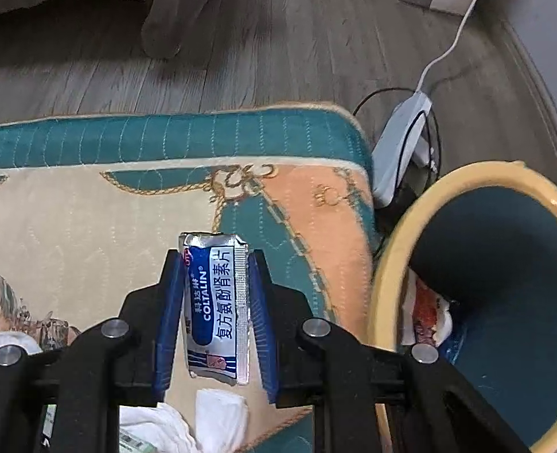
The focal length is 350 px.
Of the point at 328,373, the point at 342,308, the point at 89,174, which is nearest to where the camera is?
the point at 328,373

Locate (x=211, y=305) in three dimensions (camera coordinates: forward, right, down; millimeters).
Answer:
(119, -22, 28)

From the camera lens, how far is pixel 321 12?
69.5cm

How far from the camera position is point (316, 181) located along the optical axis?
0.874ft

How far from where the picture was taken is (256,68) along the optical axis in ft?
2.019

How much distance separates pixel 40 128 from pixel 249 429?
1.000ft

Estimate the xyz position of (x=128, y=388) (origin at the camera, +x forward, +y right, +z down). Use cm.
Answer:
(6.5, -3.0, 3.6)

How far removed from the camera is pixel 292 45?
0.646 m

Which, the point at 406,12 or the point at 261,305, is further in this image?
the point at 406,12

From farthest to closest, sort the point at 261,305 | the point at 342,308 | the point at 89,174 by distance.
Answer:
1. the point at 89,174
2. the point at 342,308
3. the point at 261,305

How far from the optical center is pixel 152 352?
74mm

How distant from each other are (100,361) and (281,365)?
0.040 m

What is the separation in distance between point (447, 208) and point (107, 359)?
258 mm

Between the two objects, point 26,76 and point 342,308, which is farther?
point 26,76

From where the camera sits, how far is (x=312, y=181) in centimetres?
26.6

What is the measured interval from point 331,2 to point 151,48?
17.41 inches

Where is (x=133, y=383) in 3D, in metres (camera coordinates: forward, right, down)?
(0.066, -0.029, 0.034)

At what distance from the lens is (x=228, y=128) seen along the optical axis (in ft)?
0.884

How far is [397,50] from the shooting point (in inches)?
26.21

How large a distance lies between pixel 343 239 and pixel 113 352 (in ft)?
0.662

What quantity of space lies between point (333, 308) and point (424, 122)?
40.1cm

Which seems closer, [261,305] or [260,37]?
[261,305]

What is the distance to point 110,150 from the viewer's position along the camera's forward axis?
0.259 metres
